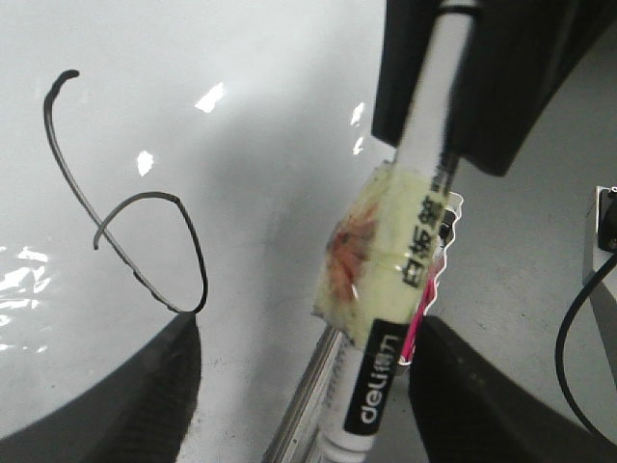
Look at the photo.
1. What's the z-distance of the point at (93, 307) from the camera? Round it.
17 centimeters
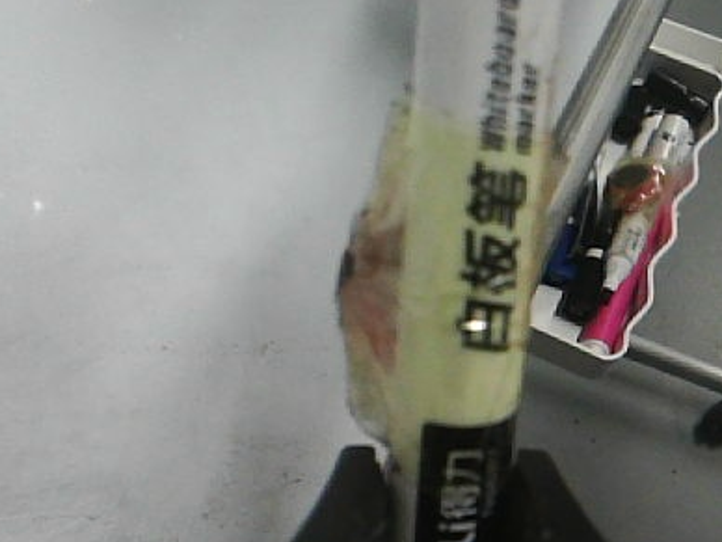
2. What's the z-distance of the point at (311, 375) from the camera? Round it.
21 centimeters
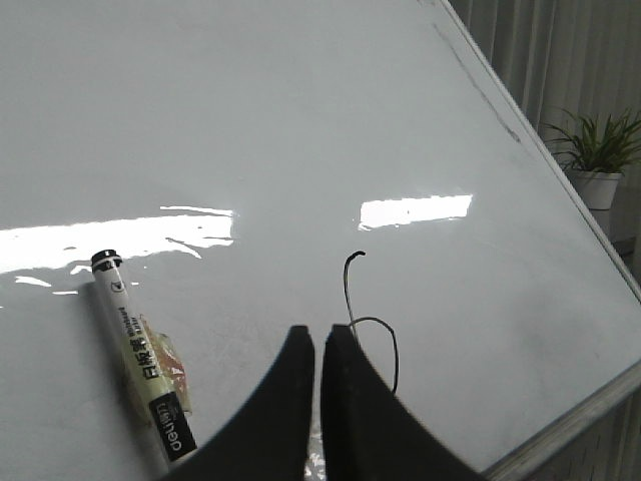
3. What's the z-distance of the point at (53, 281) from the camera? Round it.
26 centimeters
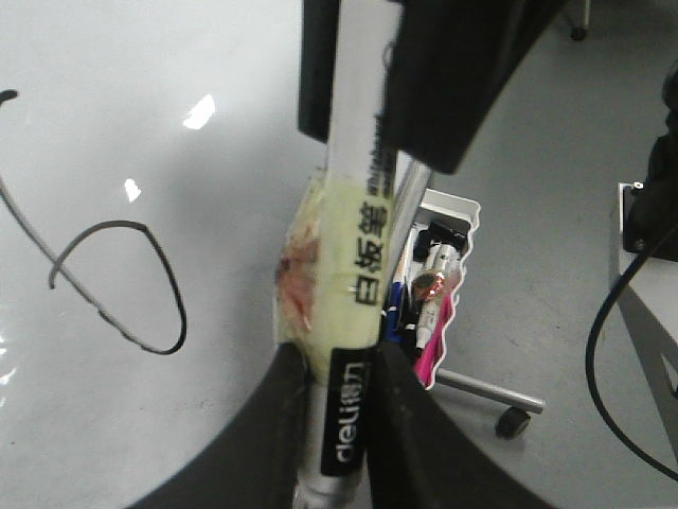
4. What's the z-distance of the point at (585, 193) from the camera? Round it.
146 centimeters
